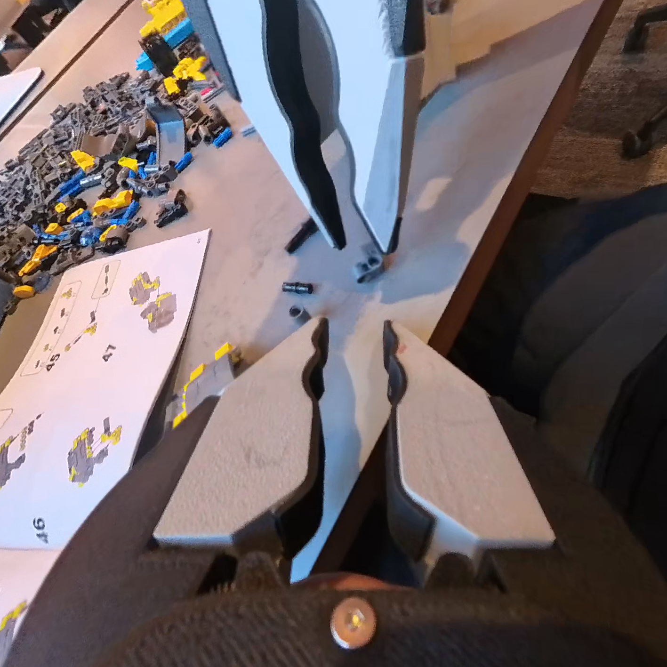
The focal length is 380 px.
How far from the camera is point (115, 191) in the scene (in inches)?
12.70

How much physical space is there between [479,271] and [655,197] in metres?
0.168

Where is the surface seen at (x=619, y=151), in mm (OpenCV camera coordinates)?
(712, -445, 921)

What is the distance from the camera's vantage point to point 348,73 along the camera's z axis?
11.7 centimetres

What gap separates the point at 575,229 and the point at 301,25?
0.736ft

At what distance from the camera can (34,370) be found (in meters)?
0.244

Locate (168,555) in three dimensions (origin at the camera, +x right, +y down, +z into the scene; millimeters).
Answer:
(-26, 36, 61)

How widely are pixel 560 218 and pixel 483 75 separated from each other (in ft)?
0.403

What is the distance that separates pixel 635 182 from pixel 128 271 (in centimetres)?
108.3

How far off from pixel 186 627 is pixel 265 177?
0.249 m

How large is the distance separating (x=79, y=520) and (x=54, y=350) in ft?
0.402

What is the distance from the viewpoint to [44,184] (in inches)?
14.23

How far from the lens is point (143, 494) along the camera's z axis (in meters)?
0.071

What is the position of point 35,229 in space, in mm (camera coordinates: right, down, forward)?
(-241, -82, 334)

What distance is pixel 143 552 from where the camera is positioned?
6.2 centimetres

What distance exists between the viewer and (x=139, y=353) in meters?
0.216

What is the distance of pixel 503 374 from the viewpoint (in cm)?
29.8

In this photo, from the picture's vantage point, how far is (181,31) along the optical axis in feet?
1.351
